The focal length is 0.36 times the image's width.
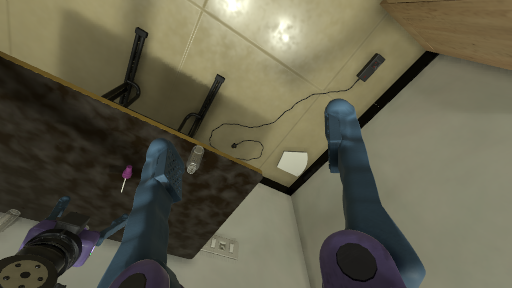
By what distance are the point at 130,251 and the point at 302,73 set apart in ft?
4.000

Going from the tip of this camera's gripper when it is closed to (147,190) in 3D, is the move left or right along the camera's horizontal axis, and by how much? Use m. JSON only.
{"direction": "left", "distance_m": 0.049}

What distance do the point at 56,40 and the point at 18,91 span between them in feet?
2.976

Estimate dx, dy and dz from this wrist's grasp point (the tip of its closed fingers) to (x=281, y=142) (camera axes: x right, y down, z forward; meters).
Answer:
(0.191, -0.006, 1.295)

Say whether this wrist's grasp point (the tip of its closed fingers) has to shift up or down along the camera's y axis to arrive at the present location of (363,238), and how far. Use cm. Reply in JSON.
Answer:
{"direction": "down", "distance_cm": 3.1}

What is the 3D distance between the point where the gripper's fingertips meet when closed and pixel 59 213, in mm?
468

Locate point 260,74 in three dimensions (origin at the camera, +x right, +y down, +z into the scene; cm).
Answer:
(2.6, -40.8, 115.4)

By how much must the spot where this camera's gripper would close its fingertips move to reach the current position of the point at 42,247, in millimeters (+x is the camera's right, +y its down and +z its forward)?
(-285, 146, 131)

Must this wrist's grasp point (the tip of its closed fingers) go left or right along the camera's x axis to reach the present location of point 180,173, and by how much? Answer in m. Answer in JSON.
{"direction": "left", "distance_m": 0.046}

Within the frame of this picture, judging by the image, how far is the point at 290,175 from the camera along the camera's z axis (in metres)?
1.618

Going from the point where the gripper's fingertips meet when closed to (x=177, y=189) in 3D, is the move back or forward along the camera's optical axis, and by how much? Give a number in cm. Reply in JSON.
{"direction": "back", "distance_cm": 2.3}

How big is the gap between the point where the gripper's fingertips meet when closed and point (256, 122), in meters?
1.206

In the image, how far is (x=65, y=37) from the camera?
1024 millimetres

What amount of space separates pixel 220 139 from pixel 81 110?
95.8 cm

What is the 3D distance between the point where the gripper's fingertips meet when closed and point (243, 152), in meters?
1.343

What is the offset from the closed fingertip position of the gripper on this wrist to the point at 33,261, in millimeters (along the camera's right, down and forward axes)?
(-269, 150, 106)

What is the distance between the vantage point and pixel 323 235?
1175mm

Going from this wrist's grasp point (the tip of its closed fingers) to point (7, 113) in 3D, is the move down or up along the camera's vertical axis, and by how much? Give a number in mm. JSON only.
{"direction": "up", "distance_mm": 66}

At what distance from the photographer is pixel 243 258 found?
1008mm

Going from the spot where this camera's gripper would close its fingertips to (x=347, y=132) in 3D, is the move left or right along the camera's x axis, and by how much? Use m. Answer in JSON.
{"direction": "right", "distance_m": 0.051}
